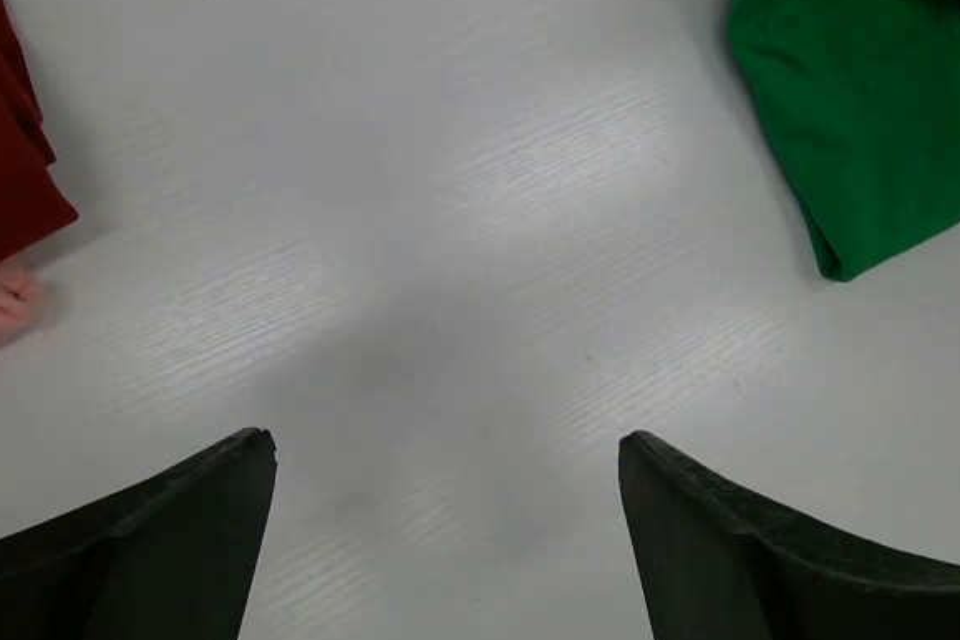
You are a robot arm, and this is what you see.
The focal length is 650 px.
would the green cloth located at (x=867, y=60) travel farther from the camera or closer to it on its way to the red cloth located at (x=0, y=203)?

closer

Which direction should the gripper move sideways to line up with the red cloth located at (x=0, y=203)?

left

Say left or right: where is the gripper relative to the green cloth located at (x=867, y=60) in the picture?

left

